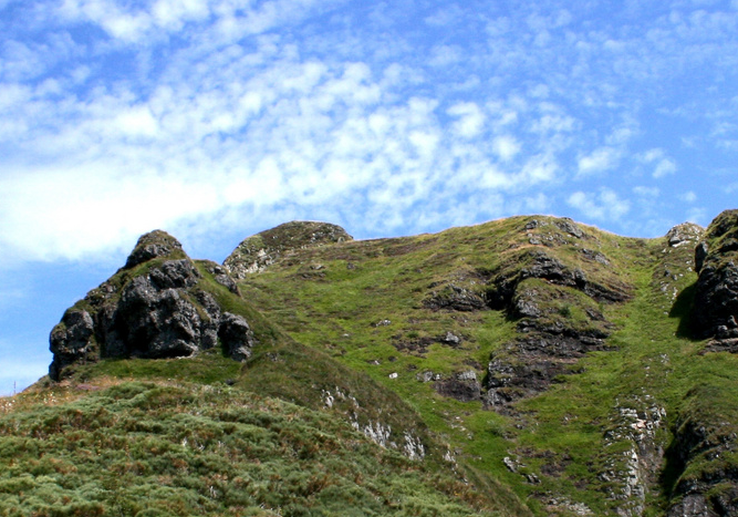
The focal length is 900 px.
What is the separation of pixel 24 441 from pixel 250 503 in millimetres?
9595

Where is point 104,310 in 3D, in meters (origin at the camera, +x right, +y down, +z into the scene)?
(-20.22, 4.33, 70.80)

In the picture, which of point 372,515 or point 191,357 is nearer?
point 372,515

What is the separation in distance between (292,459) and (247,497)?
6717mm

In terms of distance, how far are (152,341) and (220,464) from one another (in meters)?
30.7

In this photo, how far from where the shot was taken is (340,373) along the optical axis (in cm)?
6798

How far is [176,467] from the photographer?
34720mm

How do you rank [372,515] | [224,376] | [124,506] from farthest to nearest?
[224,376] > [372,515] > [124,506]

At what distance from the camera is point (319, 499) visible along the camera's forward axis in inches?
1383

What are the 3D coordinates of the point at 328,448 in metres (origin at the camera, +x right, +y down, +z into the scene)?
(-1.88, 9.24, 42.52)

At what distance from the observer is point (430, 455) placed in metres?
70.0

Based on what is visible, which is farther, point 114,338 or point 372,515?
point 114,338

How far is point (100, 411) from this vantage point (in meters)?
41.0

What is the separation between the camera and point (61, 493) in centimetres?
2955

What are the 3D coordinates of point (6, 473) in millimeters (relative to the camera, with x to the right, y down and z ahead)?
(-12404, 7527, 31514)

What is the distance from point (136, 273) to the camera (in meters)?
70.7

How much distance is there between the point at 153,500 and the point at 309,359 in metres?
37.5

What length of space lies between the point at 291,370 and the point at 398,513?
94.3ft

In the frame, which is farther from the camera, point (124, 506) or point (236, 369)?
point (236, 369)

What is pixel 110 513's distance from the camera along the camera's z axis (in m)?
27.8

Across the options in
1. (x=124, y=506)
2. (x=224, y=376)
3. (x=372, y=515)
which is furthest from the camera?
(x=224, y=376)

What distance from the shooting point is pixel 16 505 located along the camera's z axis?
27.7 meters

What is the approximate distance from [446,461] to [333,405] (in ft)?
44.0
